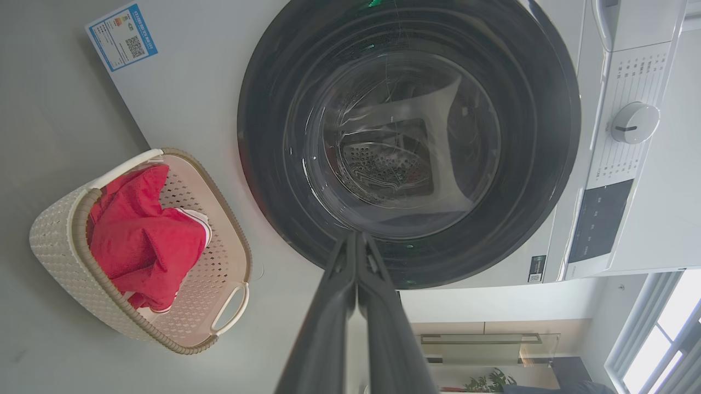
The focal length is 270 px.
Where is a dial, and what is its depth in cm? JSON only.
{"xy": [636, 121], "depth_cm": 31.4}
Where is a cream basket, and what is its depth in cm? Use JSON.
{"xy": [181, 329], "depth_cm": 42.1}
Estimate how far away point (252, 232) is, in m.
0.481
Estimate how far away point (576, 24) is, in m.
0.278
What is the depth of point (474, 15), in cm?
27.8
